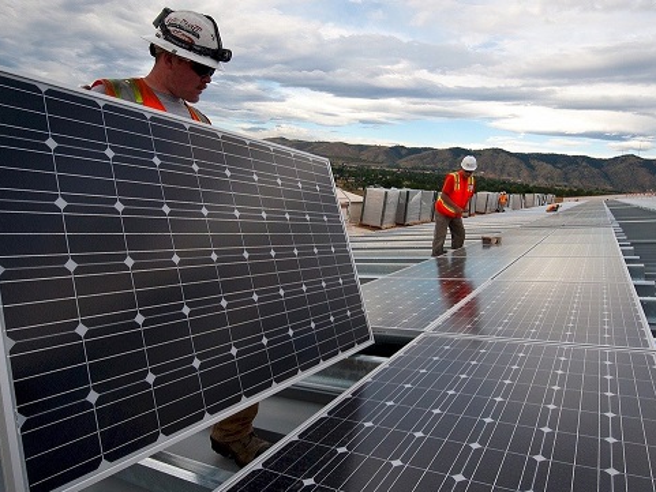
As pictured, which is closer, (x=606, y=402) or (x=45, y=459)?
(x=45, y=459)

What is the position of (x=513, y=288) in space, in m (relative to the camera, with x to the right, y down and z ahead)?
(2.23, 0.51, 6.31)

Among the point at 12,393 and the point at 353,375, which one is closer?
the point at 12,393

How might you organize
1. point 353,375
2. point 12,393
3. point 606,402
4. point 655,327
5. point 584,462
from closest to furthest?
point 12,393 < point 584,462 < point 606,402 < point 353,375 < point 655,327

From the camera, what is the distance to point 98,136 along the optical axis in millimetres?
2442

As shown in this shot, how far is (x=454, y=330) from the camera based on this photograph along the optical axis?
4.33 m

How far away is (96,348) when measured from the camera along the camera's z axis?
212 cm

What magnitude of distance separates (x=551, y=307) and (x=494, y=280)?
1932 mm

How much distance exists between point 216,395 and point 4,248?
1.19 metres

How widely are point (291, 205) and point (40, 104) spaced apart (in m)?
1.91

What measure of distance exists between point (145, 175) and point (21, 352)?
1.06 meters

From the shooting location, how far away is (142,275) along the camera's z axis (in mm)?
2404

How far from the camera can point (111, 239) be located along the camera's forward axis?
2.31 m

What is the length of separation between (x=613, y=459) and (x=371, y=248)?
12516 mm

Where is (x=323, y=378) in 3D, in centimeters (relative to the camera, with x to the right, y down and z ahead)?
(-3, 100, 395)

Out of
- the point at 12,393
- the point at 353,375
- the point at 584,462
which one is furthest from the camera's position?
the point at 353,375

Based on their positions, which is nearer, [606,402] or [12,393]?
[12,393]

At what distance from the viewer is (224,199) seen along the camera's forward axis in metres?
3.09

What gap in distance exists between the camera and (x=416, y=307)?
5386 millimetres

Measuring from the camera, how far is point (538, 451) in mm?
2247

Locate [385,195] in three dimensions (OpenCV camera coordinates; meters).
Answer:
(3.33, -2.94, 30.43)

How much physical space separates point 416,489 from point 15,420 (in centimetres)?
146

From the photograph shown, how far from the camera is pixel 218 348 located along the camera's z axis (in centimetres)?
271
